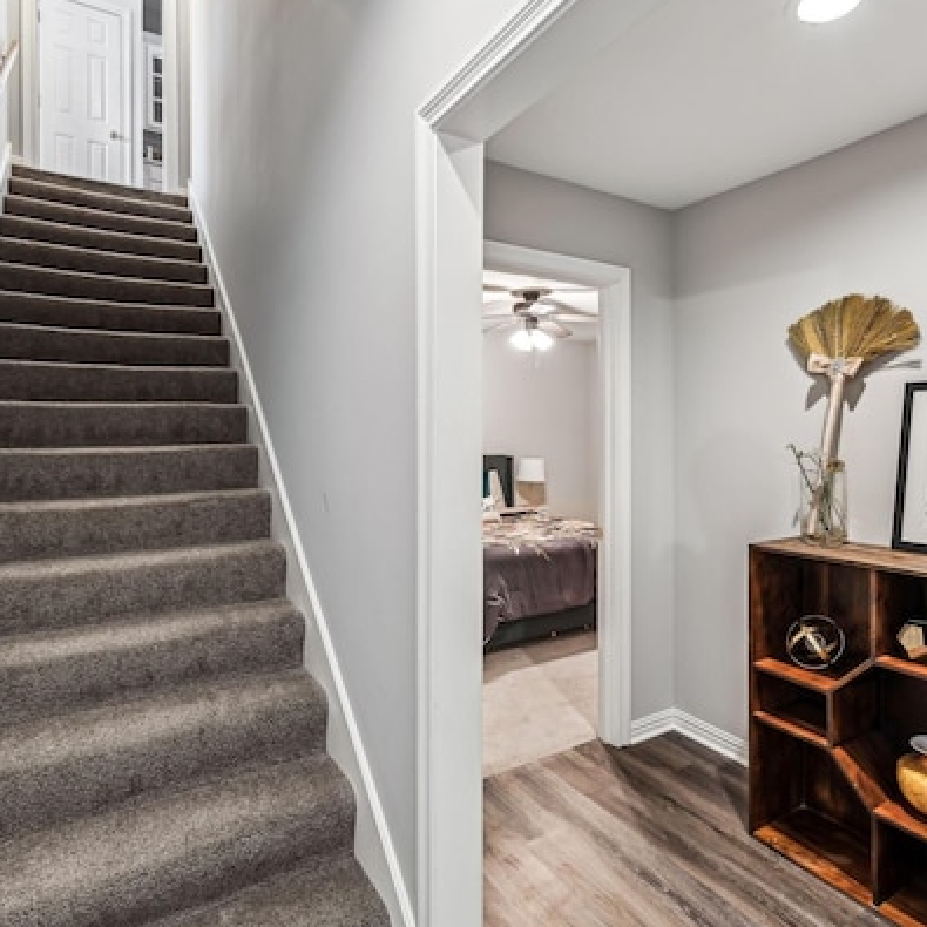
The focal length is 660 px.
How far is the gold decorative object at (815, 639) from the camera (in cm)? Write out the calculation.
Edge pixels: (785, 642), (846, 642)
Physical size ≈ 20.5 cm
Size in pixels = 846 - 785 = 61 px
Distance = focal length * physical size / size in pixels = 660 * 20.5 / 61 = 221.8 cm
